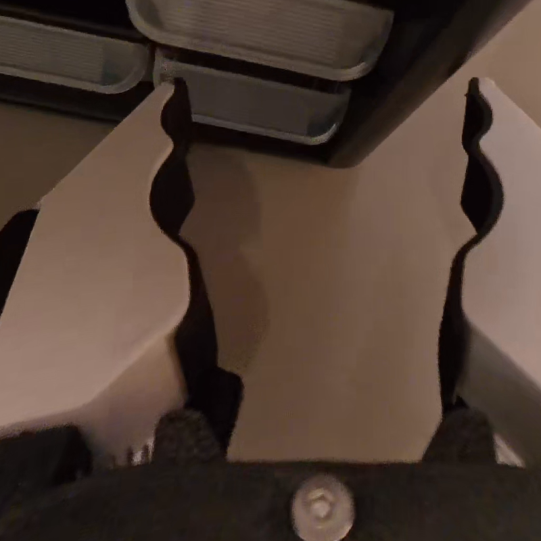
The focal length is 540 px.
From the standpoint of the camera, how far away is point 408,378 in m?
0.208

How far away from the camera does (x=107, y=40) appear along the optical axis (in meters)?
0.141

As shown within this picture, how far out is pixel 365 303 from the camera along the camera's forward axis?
0.207 metres

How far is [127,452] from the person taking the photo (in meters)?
0.077

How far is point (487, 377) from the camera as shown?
0.073 m
